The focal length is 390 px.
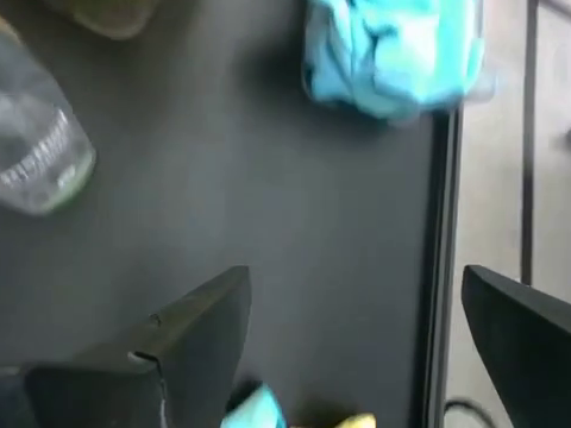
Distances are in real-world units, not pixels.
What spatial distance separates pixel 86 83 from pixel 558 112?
2010mm

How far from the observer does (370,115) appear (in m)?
0.416

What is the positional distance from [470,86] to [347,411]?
12.77 inches

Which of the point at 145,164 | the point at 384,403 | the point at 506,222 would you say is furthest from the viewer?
the point at 506,222

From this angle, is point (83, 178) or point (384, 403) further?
point (384, 403)

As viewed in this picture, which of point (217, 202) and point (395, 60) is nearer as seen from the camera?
point (395, 60)

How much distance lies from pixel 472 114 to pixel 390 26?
4.662 ft

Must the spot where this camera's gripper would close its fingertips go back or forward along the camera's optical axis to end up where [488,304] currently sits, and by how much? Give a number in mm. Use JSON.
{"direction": "back", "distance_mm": 21}

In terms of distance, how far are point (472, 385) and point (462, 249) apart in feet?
1.643

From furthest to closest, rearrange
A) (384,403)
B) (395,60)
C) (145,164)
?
(384,403)
(145,164)
(395,60)

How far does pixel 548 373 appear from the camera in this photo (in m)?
0.067

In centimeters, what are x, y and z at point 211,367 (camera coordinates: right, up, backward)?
(-1.5, -3.1, -7.8)

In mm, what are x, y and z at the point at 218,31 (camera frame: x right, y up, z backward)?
(-63, 174, -375)

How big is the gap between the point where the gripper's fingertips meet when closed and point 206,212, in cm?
25.9

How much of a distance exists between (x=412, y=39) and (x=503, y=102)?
5.161 ft

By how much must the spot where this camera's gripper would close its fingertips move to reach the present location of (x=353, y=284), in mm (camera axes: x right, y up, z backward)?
(48, -52, -276)

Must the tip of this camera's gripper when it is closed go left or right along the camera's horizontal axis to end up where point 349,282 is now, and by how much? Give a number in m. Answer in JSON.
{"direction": "right", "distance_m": 0.043}

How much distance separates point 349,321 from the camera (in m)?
0.377

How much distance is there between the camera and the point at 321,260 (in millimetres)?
377

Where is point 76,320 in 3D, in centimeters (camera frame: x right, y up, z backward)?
(-15.8, -8.1, -30.9)

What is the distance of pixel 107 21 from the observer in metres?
0.336

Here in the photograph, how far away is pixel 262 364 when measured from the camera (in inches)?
13.63

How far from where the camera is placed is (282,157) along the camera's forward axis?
1.241ft

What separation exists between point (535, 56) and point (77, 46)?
1995 mm

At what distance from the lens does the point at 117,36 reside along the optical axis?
0.340m

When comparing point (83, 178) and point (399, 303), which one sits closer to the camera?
point (83, 178)

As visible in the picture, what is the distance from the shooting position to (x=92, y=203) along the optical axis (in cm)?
32.3
